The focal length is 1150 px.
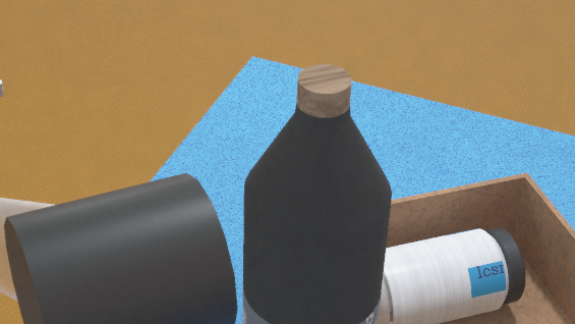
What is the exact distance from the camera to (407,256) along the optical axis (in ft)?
2.90

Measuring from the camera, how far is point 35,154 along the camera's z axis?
264.7 centimetres

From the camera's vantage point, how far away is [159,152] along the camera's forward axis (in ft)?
8.75

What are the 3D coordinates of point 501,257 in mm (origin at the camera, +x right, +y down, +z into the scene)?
(167, 74, 893)

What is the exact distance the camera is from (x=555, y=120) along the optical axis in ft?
9.26

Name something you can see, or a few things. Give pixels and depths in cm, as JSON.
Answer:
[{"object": "jar", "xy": [449, 279], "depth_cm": 87.8}, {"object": "bottle", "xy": [312, 268], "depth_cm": 66.3}]

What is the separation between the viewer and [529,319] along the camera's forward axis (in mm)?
926

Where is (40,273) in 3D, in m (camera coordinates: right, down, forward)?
(-0.087, 0.039, 0.407)

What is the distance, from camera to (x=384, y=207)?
668 mm

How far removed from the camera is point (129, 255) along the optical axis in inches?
16.44

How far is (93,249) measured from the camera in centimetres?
41.6
